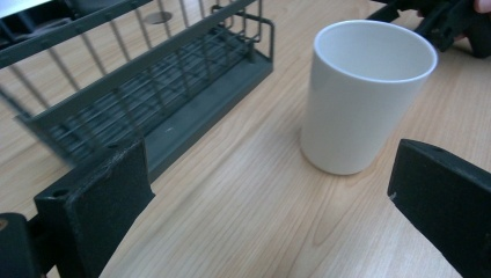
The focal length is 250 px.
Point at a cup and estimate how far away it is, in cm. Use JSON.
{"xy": [364, 95], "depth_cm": 14.6}
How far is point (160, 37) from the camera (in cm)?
38.9
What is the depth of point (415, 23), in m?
0.380
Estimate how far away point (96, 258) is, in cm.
6.4
